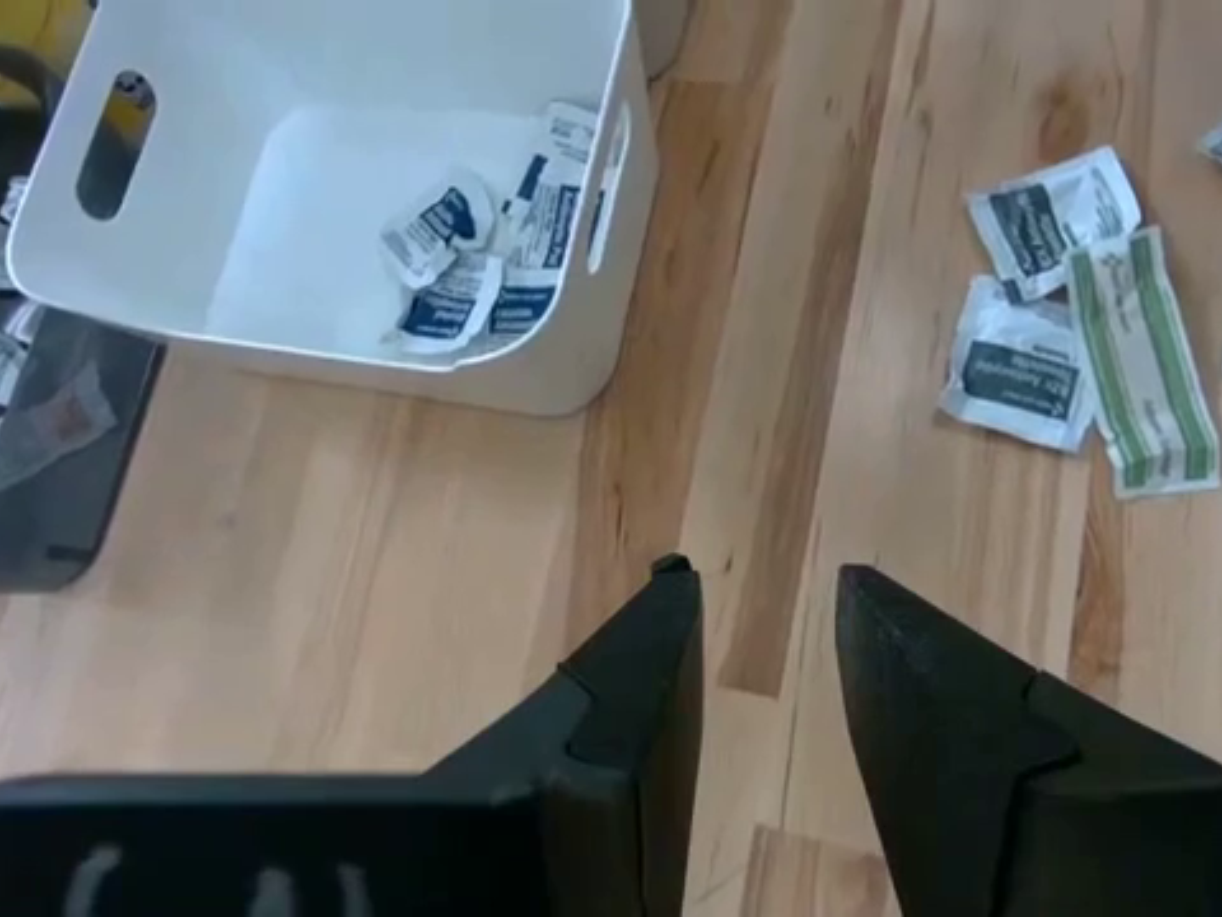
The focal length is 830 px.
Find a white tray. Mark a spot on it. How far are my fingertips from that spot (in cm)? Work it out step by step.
Where the fingertips would meet: pixel (774, 610), depth ≈ 11.0 cm
White tray: pixel (327, 243), depth ≈ 33.8 cm
Ahead = object depth - fingertip depth = 33.8 - 11.0 = 22.8 cm
Right of the fingertips ≈ -16.3 cm
Down from the fingertips ≈ -11.1 cm
Total distance = √(ahead² + right² + down²) = √(22.8² + (-16.3)² + (-11.1)²) = 30.1 cm
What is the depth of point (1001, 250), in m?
0.291
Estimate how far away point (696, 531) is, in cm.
28.9
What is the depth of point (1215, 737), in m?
0.247
